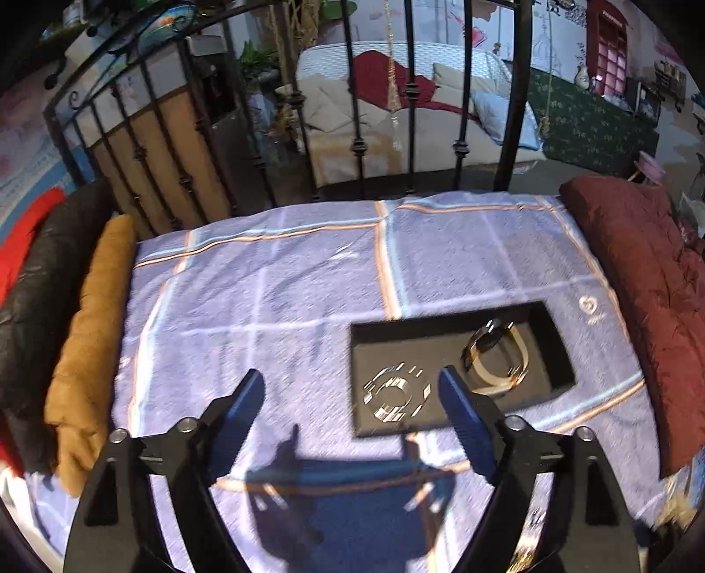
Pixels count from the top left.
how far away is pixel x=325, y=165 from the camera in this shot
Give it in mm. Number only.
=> 952
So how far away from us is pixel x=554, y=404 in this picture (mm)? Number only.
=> 191
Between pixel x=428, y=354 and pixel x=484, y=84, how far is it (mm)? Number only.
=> 1551
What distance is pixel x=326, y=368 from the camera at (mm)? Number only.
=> 244
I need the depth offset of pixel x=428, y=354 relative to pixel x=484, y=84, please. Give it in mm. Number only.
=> -741
